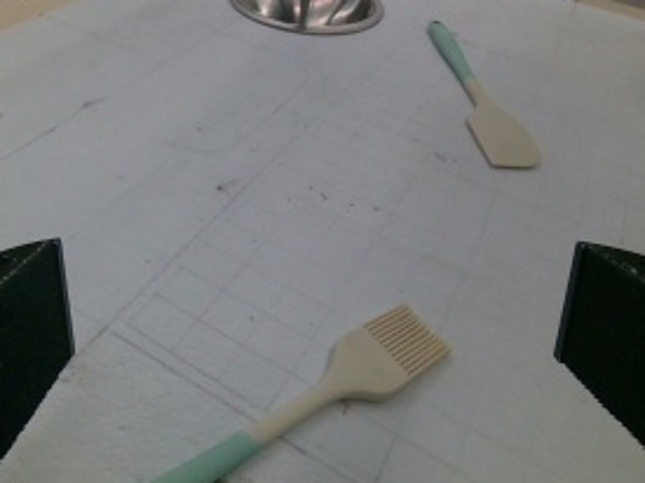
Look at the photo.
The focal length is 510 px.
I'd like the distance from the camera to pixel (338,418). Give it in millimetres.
Maybe 204 millimetres.
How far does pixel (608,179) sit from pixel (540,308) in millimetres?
I'd say 139 millimetres.
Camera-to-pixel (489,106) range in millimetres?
Approximately 393 millimetres.
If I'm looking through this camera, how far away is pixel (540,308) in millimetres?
That's 263 millimetres.
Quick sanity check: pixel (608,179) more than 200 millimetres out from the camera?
yes
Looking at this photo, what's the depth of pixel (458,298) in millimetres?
Pixel (458,298) sits about 258 millimetres away.
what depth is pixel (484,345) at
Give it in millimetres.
About 241 millimetres.
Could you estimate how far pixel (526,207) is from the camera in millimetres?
317 millimetres from the camera.
